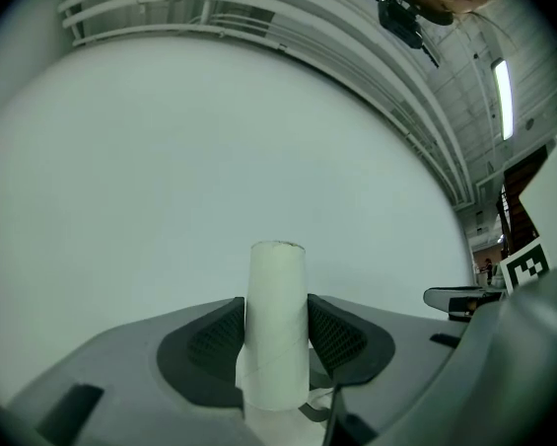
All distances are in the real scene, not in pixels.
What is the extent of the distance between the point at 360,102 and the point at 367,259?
4.060 feet

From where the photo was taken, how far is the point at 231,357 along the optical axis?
0.085 m

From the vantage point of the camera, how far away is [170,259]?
0.687ft

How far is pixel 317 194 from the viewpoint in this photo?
0.360m

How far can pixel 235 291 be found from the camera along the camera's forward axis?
22.7 centimetres

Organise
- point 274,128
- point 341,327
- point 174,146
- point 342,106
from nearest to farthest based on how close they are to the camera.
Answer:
point 341,327, point 174,146, point 274,128, point 342,106

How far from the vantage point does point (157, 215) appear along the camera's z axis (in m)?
0.217

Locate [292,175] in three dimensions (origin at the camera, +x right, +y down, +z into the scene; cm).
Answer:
(3.4, -11.6, 35.1)

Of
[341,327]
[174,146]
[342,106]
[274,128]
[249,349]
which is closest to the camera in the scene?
[341,327]

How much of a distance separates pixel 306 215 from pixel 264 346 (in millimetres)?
266

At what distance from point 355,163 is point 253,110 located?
39.7 centimetres

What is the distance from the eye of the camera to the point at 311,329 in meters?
0.103

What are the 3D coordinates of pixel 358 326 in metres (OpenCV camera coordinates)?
(0.041, 0.051, 0.061)

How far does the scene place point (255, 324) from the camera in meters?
0.097

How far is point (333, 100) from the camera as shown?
686 mm

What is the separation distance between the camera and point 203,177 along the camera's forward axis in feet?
0.886

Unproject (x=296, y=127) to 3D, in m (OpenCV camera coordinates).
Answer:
(0.060, -0.307, 0.431)

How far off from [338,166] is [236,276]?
433 mm

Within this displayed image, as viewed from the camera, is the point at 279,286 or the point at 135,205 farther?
the point at 135,205

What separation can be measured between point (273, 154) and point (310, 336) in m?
0.366

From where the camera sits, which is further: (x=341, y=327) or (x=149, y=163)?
(x=149, y=163)

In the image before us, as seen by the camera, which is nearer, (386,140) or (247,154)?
(247,154)

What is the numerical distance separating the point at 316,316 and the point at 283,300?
0.092ft
